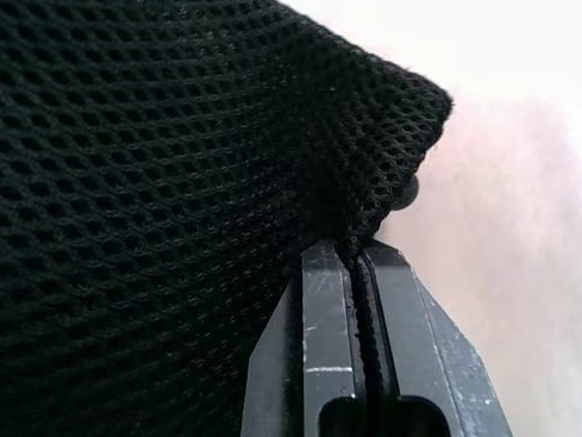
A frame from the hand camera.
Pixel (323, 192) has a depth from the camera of 10 cm.
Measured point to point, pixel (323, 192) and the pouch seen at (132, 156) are 4 cm apart.
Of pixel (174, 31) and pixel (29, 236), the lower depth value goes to pixel (29, 236).
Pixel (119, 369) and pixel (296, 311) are 3 cm apart.
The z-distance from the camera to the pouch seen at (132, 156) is 8 cm.
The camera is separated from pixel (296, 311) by 7 cm.
